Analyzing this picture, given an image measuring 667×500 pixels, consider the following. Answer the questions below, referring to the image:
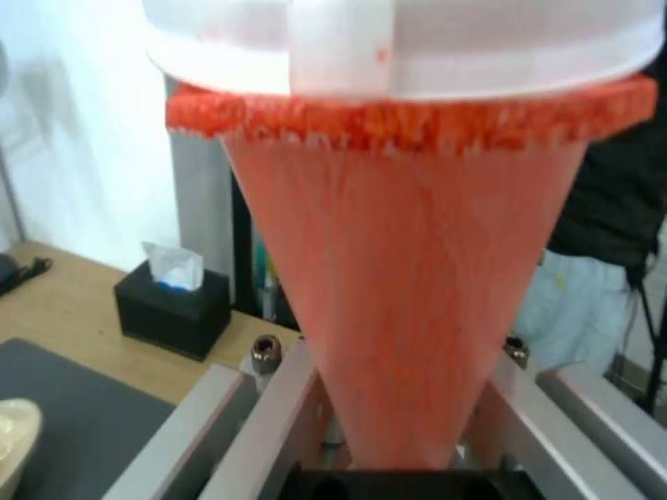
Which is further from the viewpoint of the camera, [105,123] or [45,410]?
[105,123]

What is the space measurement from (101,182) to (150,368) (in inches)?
14.90

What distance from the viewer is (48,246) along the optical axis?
910 millimetres

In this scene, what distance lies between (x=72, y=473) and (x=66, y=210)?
1.851 ft

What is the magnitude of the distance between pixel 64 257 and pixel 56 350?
30.5cm

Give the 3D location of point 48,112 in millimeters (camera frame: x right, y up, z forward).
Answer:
(-669, 247, 762)

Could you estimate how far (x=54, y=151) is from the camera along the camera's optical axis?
2.610ft

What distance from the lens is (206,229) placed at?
2.844 ft

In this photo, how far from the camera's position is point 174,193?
0.74m

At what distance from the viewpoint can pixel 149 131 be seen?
0.71m

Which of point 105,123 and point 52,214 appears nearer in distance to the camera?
point 105,123

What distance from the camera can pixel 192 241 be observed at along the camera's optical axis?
824 millimetres

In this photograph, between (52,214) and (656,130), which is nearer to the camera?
(656,130)

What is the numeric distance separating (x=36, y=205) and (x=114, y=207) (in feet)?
0.90

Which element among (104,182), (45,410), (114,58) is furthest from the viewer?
(104,182)

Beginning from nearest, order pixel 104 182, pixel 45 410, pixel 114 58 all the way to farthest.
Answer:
pixel 45 410
pixel 114 58
pixel 104 182

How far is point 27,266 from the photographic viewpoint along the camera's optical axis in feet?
2.67

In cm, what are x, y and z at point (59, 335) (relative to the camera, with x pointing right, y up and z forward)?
(-58.8, -13.2, 69.8)

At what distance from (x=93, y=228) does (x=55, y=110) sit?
0.22 meters

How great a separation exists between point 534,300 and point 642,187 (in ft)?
0.97

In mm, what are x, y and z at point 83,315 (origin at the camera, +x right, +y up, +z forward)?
(-572, -107, 743)

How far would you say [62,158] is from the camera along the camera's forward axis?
0.80 meters

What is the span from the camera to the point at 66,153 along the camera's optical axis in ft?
2.58
